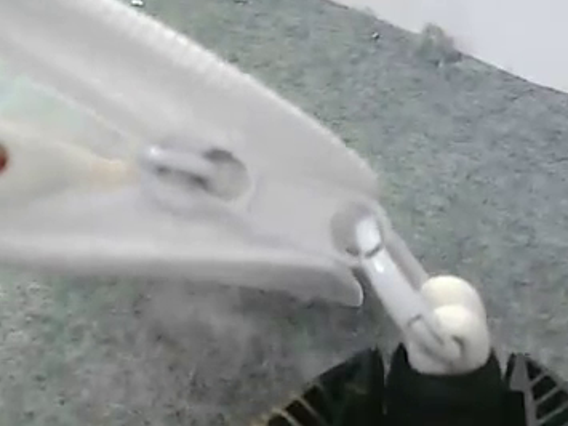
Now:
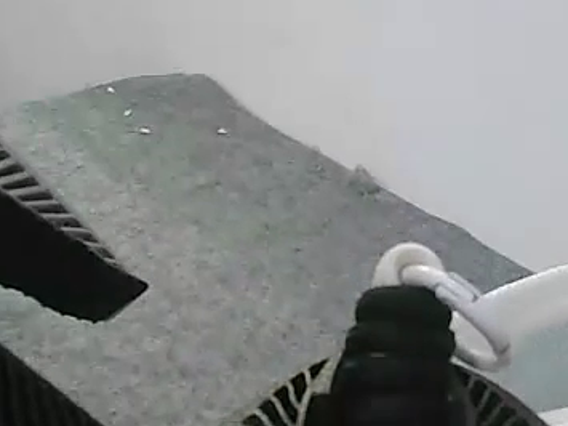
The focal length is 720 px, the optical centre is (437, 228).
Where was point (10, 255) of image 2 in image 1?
moved
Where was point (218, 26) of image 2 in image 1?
out of view
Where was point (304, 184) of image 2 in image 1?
[354, 56]
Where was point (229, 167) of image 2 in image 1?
[251, 40]
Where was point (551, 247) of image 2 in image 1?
out of view
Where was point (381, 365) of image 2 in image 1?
on the gripper
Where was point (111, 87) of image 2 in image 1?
out of view
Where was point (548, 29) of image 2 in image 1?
out of view
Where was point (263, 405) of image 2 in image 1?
on the gripper
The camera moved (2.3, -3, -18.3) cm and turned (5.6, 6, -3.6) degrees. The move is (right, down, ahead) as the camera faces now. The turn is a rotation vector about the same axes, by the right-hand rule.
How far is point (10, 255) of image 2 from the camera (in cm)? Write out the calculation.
Match in image 1: it moved, so can't triangulate
Estimated depth ≈ 13.5 cm
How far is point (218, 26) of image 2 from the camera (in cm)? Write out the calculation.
Match in image 1: out of view, so can't triangulate
Estimated depth ≈ 74.4 cm
